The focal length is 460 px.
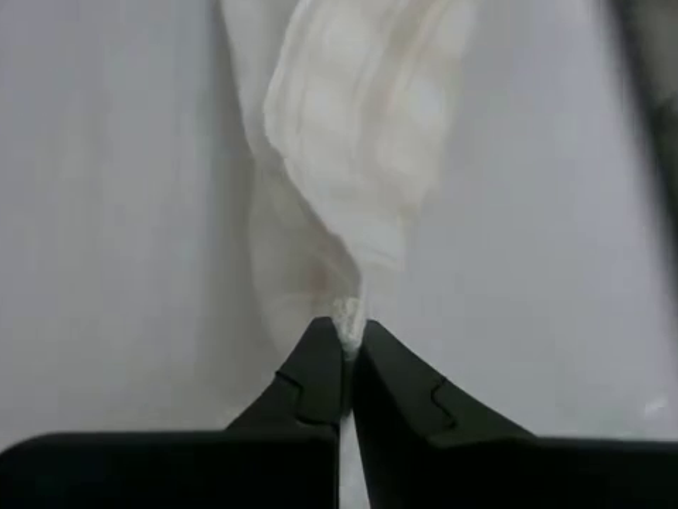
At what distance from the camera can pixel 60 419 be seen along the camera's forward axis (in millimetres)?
291

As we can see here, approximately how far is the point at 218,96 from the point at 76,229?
165 mm

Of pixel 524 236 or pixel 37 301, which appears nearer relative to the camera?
pixel 37 301

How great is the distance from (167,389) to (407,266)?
0.223 m

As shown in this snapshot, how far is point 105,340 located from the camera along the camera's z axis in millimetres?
314

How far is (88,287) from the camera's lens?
0.320 meters

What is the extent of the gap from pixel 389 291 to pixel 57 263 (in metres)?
0.262

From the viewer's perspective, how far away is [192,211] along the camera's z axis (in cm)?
36.2

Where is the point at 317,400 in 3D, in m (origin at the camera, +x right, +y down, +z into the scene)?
(-0.003, 0.021, 0.065)

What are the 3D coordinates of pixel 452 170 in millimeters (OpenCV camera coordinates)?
(111, -83, 461)

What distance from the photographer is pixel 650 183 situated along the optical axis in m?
0.552

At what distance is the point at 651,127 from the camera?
57.6 centimetres

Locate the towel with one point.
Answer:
(348,314)

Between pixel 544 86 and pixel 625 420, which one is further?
pixel 544 86

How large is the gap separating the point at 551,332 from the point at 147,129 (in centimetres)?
40.9

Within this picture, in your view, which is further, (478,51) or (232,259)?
(478,51)

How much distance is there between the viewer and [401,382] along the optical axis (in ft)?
0.239

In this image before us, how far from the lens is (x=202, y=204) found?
0.366 meters
